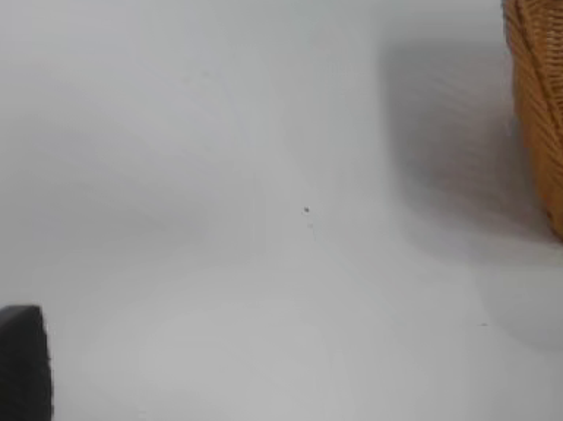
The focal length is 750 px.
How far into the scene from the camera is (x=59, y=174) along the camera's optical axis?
476mm

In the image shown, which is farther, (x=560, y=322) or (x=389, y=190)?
(x=389, y=190)

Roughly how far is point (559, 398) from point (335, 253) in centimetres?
14.6

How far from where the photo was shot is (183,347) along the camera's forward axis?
15.89 inches

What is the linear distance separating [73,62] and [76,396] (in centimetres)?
25.7

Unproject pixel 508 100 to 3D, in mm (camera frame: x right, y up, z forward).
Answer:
(163, 80, 537)

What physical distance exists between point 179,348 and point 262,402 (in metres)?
0.054

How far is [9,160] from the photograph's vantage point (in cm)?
48.3

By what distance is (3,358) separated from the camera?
10.9 centimetres

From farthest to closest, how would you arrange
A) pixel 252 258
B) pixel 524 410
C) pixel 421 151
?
pixel 421 151, pixel 252 258, pixel 524 410

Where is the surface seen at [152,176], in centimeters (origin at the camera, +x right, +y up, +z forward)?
(-8.0, 2.2, 47.8)

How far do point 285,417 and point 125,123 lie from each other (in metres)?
0.230

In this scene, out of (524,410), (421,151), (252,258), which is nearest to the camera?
(524,410)

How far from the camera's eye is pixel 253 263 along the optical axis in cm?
44.0

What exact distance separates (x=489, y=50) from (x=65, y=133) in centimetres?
31.6

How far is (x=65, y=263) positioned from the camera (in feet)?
1.425

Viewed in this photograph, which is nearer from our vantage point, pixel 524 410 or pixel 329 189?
pixel 524 410

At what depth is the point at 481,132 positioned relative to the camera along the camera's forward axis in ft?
1.690

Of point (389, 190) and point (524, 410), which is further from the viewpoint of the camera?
point (389, 190)

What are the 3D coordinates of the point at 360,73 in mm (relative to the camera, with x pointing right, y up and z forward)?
(58, 100, 548)

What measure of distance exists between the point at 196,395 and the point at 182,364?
19 mm

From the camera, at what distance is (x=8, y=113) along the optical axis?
50.7cm

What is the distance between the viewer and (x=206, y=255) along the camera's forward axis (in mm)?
443
